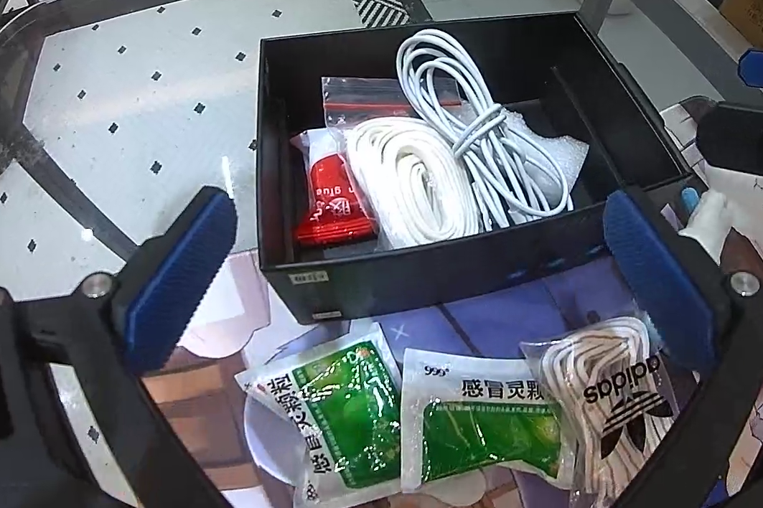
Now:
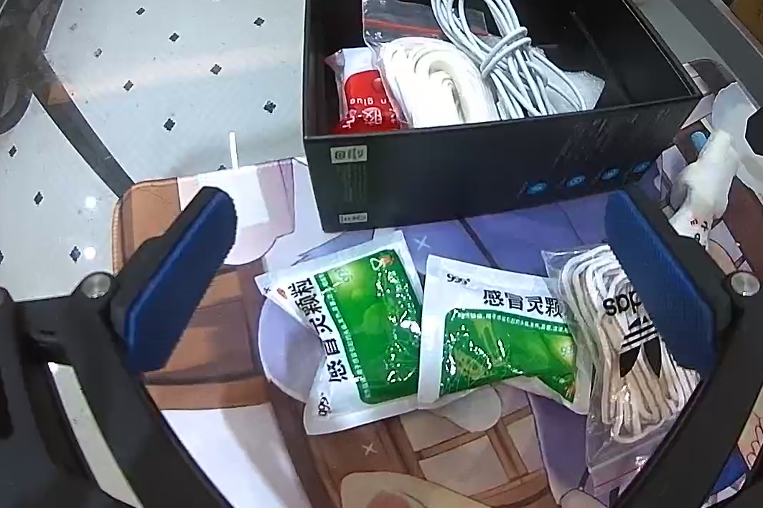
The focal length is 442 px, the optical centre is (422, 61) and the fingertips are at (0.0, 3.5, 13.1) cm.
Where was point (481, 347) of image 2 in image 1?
[461, 437]
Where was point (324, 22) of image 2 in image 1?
[286, 101]
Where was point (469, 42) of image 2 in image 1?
[440, 119]
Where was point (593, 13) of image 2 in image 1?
[575, 71]
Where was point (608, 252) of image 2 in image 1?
[590, 336]
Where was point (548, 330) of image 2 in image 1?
[530, 413]
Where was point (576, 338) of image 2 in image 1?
[558, 417]
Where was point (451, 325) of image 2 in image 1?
[430, 418]
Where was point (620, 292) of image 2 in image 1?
[603, 377]
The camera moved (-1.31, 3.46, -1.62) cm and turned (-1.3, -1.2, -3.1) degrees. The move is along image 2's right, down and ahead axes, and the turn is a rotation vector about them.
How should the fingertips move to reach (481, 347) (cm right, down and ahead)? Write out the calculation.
In image 1: (461, 437)
Lens distortion: too large to triangulate
Depth by eye: about 14.7 cm
Right of the camera: about 2.3 cm
Down from the camera: about 11.3 cm
From the fingertips = (right, down, depth) - fingertips = (2.3, 11.3, 14.7) - (0.0, 3.5, 13.1) = (2.3, 7.8, 1.6) cm
Between the fingers? no
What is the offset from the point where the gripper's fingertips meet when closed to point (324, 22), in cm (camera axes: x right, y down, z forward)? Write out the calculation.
In image 1: (286, 101)
Lens distortion: small
Corrected for the turn = (286, 101) rotated by (1.3, 1.2, 3.1) degrees = (295, 84)
Disparity in y = 84 - 22 = 62 px
Pixels from centre = 84 - 61 = 23 px
Depth = (focal length * move down - pixels from centre * move ahead) / disparity = (442 * 3.46 - 23 * (-1.62)) / 62 = (1529.32 - (-37.26)) / 62 = 1566.58 / 62 = 25.3 cm
Right of the camera = (x - centre x) * depth / focal length = (324 - 422) * 25.3 / 442 = -5.6 cm
Down from the camera = (y - centre y) * depth / focal length = (22 - 61) * 25.3 / 442 = -2.2 cm
From the fingertips = (right, down, depth) - fingertips = (-5.6, -2.2, 25.3) - (0.0, 3.5, 13.1) = (-5.6, -5.7, 12.2) cm
Between the fingers? no
